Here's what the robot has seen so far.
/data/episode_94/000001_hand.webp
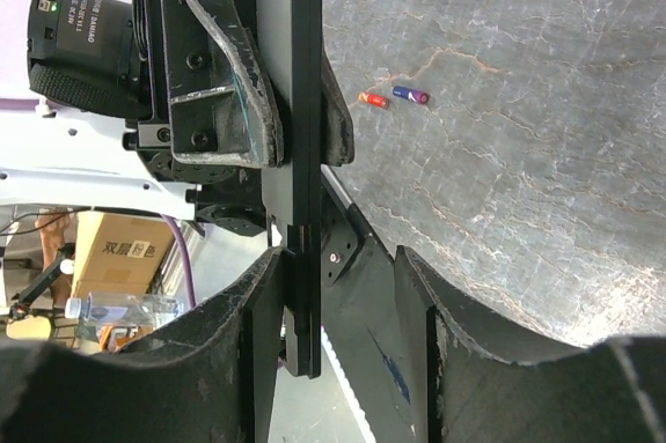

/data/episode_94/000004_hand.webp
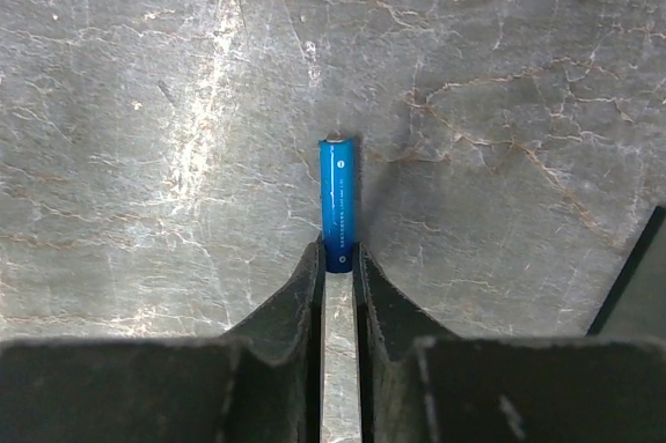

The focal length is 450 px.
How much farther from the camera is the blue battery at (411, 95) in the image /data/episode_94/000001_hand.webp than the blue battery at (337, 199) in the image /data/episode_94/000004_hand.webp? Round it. 28 cm
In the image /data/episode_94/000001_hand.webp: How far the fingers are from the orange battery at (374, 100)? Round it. 35 cm
